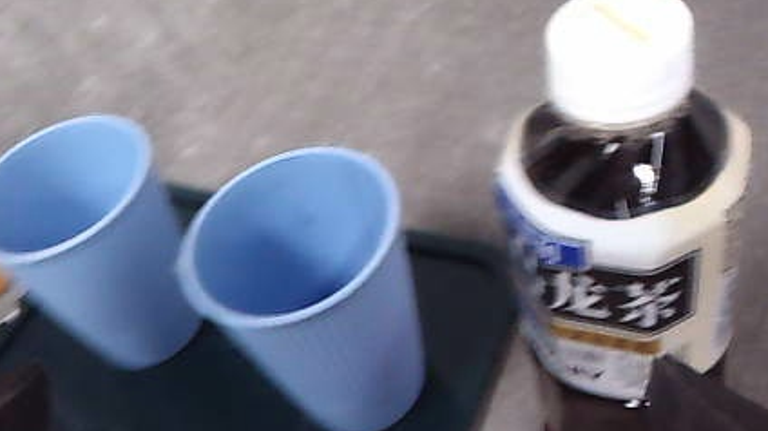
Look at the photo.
1. What lateral offset separates the oolong bottle from the gripper's fingertips (cm)? Use signs: + is right.
+6.6
2. camera to the oolong bottle distance pls
Use cm.
19.7
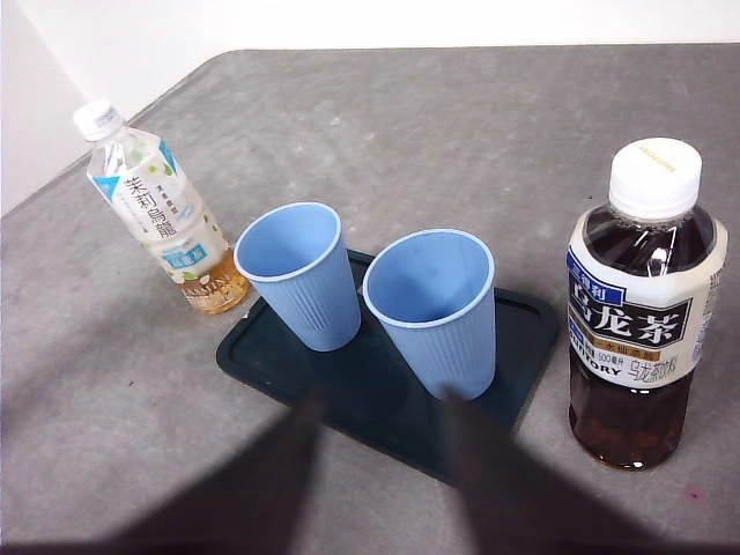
3. What lateral offset separates the oolong bottle from the gripper's fingertips (cm)? Positive means right.
+10.8
4. camera to the oolong bottle distance pls
Use cm.
21.7
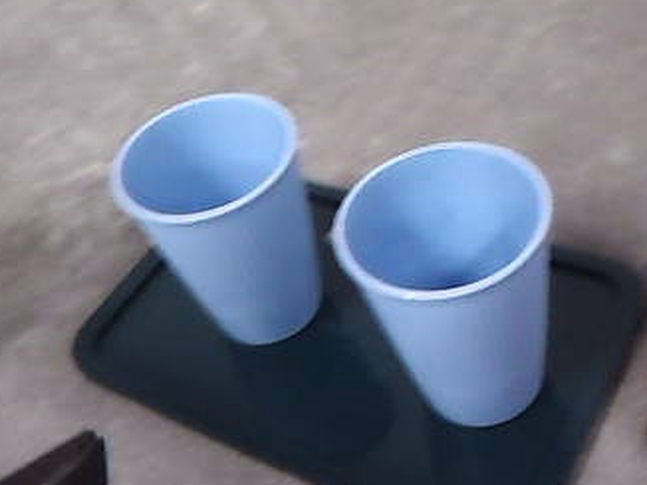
5. What lateral offset separates the tray located at 348,416 from the gripper's fingertips (cm)? Count right as positive.
-1.7
6. camera to the tray located at 348,416 distance pls
Use cm.
41.3
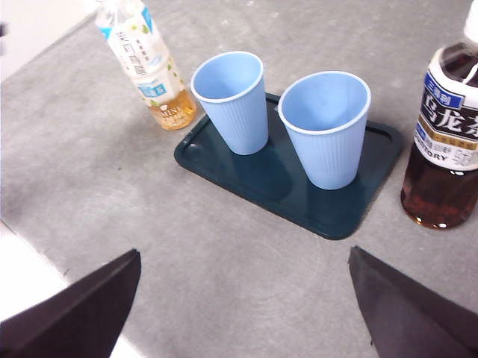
7. What lateral offset separates the dark oolong bottle located at 448,149 from the gripper's fingertips (cm)? Use signs: + is right.
+14.4
8. camera to the jasmine tea bottle located at 143,56 distance pls
Use cm.
41.6
